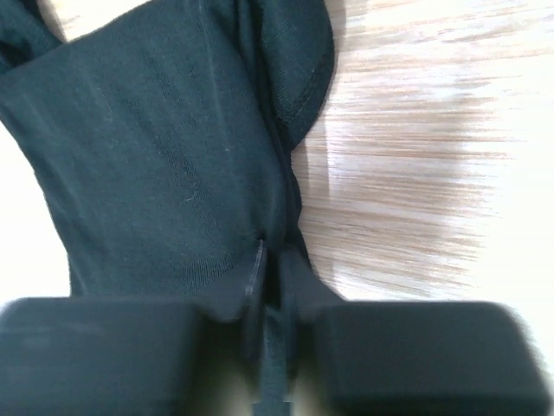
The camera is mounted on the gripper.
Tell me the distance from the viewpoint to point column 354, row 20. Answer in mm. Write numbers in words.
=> one hundred ten millimetres
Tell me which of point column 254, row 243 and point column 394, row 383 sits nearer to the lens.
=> point column 394, row 383
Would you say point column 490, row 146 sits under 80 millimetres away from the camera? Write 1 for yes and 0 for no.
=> 0
